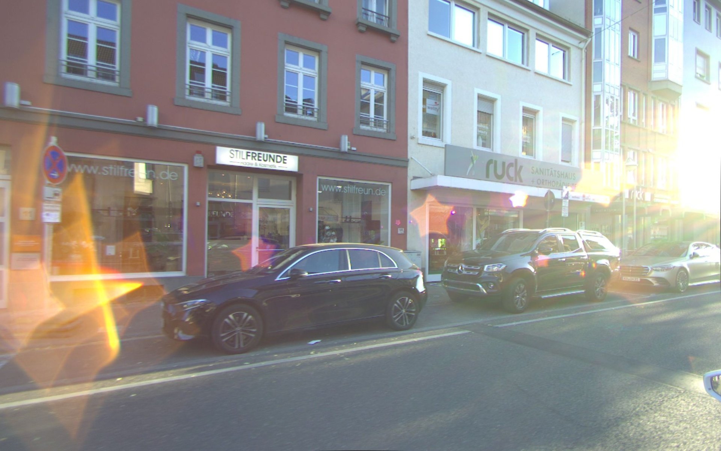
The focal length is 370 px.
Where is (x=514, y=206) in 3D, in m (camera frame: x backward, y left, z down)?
(-14.06, -5.76, -0.81)

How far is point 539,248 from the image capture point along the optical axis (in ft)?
27.1

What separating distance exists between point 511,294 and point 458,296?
5.50ft

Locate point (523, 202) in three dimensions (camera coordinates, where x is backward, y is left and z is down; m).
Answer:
(-13.74, -5.94, -0.93)

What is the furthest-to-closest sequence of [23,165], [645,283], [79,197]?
[645,283] → [79,197] → [23,165]

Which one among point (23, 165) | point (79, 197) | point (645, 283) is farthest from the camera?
point (645, 283)

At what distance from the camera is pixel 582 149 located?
16.3 metres

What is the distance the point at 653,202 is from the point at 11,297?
22.7 metres

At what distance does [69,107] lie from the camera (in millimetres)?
7504

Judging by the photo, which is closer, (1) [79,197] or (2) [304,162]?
(2) [304,162]

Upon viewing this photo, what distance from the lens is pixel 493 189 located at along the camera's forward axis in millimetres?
12425

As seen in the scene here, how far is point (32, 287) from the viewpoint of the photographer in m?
7.20

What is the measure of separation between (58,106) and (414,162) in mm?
8878

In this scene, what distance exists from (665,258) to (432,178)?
7534mm

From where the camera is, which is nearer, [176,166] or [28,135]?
[28,135]

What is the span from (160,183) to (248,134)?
5.13 metres

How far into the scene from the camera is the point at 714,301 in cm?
875

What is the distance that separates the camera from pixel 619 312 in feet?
24.5

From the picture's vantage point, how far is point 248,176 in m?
10.9

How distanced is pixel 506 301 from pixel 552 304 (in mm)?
1418

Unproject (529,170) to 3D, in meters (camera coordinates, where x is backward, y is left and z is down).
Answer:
(-12.72, -5.73, -1.91)

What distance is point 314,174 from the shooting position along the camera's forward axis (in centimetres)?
1012

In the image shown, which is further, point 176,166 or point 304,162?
point 304,162
